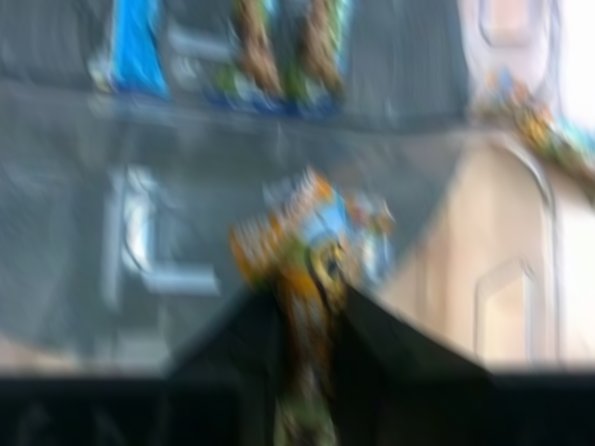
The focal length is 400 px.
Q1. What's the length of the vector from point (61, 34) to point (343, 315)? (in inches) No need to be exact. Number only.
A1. 9

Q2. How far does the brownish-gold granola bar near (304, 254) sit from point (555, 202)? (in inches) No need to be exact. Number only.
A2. 10

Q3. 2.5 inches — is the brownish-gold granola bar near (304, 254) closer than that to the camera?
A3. No

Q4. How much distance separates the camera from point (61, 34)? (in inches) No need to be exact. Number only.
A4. 8

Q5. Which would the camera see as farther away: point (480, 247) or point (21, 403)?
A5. point (480, 247)

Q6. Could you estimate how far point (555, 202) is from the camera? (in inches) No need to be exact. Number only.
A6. 11

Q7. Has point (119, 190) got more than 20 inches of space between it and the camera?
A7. No

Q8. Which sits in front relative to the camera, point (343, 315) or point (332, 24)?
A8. point (343, 315)

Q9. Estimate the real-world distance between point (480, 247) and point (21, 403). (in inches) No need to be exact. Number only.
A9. 11

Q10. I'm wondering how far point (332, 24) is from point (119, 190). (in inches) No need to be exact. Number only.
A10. 6

